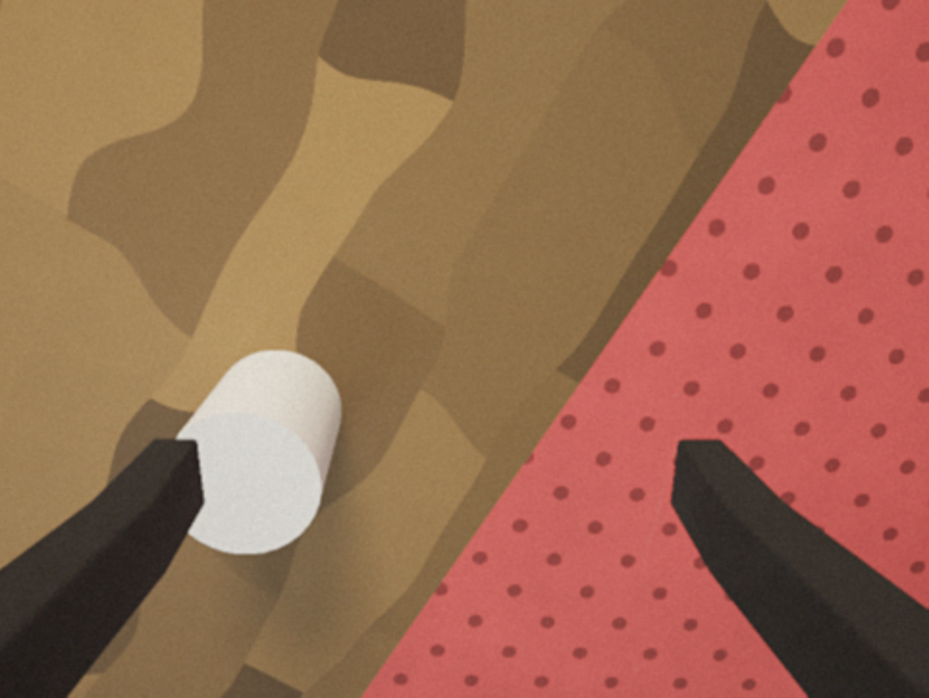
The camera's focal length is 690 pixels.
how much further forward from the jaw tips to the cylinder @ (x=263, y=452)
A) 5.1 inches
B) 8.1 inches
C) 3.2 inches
C

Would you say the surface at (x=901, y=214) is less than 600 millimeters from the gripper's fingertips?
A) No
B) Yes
B

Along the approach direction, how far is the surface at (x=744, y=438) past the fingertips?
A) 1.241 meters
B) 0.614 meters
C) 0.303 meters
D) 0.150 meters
D

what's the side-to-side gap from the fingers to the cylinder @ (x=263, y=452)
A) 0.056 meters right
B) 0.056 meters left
B

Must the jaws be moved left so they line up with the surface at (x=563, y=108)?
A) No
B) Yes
A

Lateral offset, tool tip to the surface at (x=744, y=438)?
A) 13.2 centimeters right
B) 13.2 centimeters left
A

